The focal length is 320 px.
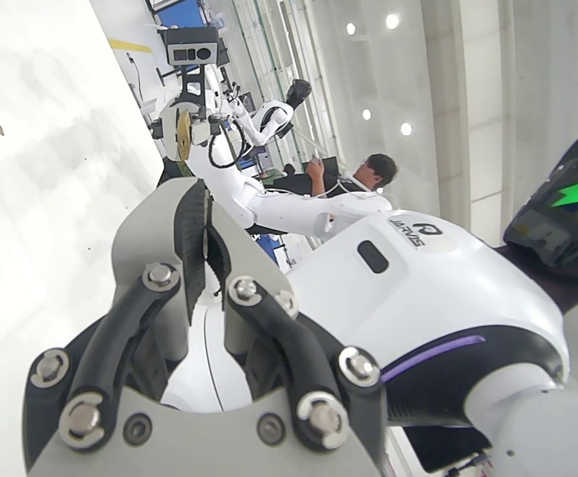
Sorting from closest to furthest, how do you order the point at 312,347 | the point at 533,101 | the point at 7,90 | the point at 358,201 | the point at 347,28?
the point at 312,347 → the point at 7,90 → the point at 358,201 → the point at 533,101 → the point at 347,28

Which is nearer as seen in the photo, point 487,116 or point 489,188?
point 487,116

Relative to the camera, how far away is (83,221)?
362mm

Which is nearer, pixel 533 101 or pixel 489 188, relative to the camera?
pixel 533 101

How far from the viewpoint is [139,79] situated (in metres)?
3.111

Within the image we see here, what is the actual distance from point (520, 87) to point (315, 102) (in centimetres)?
307.1

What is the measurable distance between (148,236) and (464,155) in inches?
189.36

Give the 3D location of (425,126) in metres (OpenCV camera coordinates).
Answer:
(1.863, -1.540, 4.625)

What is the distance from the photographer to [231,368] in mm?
439

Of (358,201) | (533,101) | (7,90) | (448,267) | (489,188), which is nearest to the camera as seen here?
(7,90)

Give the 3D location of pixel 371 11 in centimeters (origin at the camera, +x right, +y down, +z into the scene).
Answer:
(120.5, -321.5, 444.2)

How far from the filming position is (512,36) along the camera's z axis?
3.191 metres

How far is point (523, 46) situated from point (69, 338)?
4.181m

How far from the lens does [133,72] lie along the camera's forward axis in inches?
118.71

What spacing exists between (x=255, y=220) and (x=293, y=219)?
0.300ft

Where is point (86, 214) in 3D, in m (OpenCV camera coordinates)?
(-0.269, -0.030, 0.375)

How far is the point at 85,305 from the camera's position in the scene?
32.5 centimetres

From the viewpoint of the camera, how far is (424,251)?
1.419ft

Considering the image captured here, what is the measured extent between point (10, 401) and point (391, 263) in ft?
1.389

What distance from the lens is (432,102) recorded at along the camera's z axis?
14.365 feet

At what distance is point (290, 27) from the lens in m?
5.057

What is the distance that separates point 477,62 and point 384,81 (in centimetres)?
151.0

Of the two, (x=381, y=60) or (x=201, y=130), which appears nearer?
(x=201, y=130)
